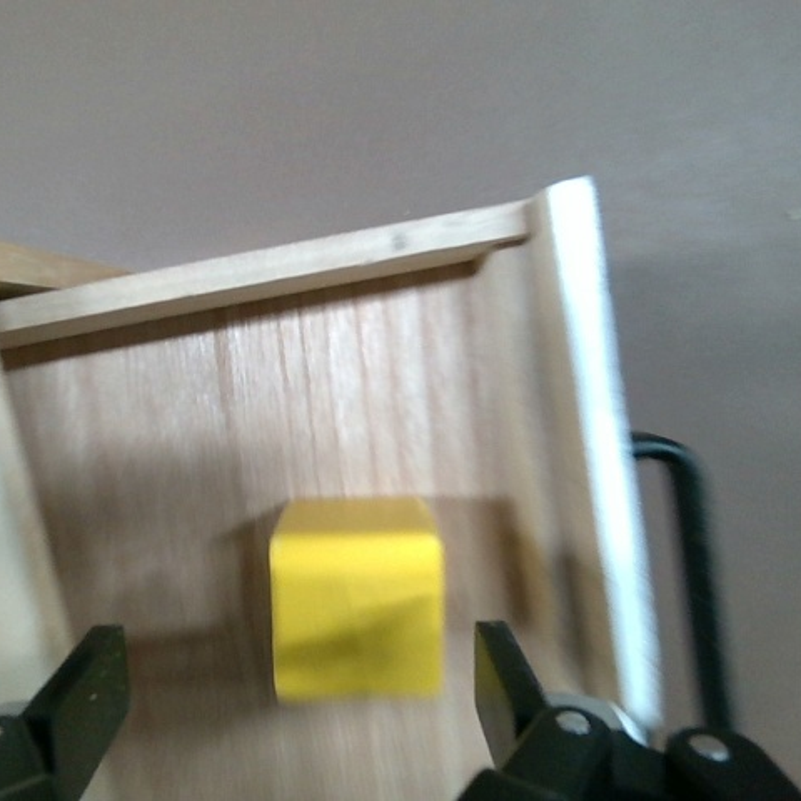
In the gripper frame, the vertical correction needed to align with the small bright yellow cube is 17mm up.
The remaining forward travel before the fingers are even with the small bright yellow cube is 7mm.
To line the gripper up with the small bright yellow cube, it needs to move 14mm right.
